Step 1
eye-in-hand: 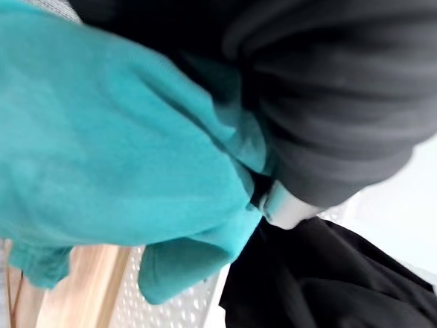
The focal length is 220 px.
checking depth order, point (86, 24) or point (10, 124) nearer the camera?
point (10, 124)
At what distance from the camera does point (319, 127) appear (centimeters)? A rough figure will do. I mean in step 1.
approx. 6 centimeters
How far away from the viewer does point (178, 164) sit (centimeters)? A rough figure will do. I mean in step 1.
approx. 8 centimeters
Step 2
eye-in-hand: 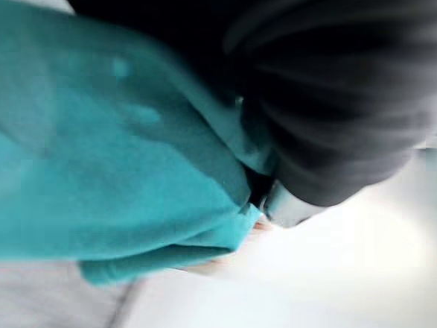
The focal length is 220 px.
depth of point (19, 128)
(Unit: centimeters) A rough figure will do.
approx. 7 centimeters
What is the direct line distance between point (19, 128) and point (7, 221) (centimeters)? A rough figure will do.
approx. 3 centimeters
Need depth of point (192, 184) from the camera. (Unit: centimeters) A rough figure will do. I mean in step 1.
approx. 8 centimeters
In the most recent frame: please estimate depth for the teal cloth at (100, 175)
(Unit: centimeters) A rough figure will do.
approx. 8 centimeters
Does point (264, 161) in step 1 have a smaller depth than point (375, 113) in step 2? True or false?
false
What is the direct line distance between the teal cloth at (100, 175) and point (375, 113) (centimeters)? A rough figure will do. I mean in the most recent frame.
approx. 9 centimeters
